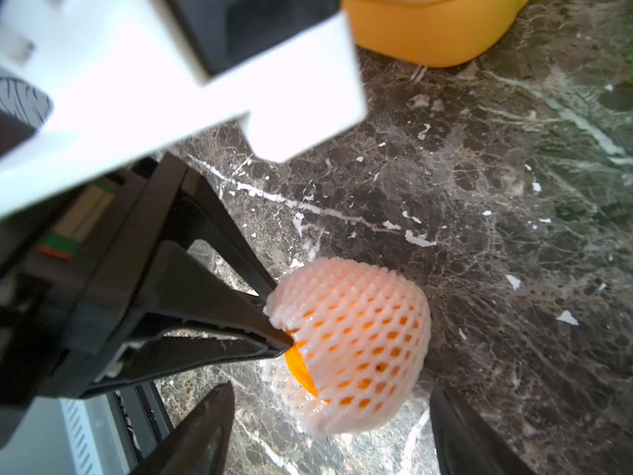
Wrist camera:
Between pixel 378,241 and pixel 78,266, which is at greater depth? Answer in a sentence.
It's pixel 378,241.
Pixel 499,215 nearer to the lens than pixel 379,175?
Yes.
For this image, determine the depth of pixel 274,394. Tell me briefly.
Roughly 20.1 centimeters from the viewpoint.
Which one's nearer, pixel 516,213 or pixel 186,367? Tell me briefly.
Closer: pixel 186,367
In three-dimensional space, how far apart are pixel 499,215 and pixel 516,213? Tell me briefly.
About 0.8 centimeters apart.
how far pixel 274,394 from pixel 78,266
Tell me briefly.
About 17.4 centimeters, straight-line.
